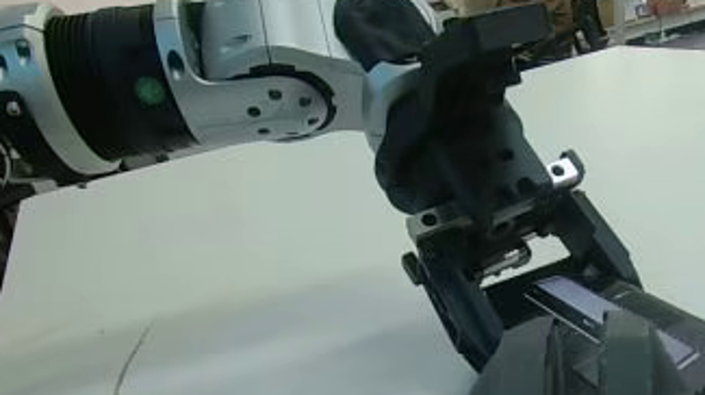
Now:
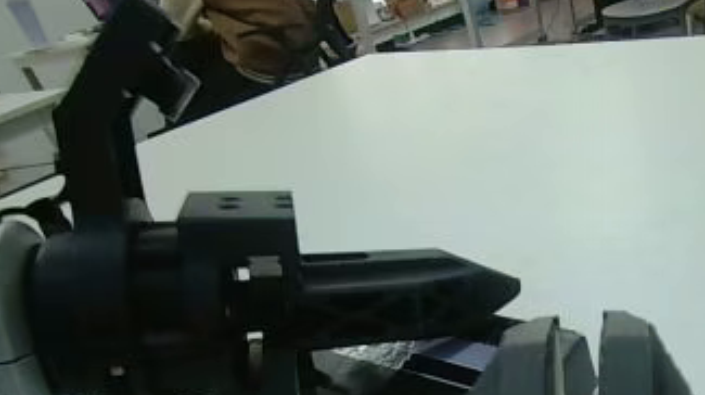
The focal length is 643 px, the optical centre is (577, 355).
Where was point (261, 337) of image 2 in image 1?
moved
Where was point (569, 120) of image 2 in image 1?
out of view
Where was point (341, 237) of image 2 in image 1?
hidden
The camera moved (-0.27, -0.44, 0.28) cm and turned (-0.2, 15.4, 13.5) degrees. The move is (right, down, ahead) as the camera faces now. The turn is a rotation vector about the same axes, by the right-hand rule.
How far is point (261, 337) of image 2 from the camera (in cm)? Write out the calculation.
In image 1: it moved, so can't triangulate
Depth by eye ≈ 20.7 cm
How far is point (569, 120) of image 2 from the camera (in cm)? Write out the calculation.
In image 1: out of view, so can't triangulate
Depth by eye ≈ 56.5 cm
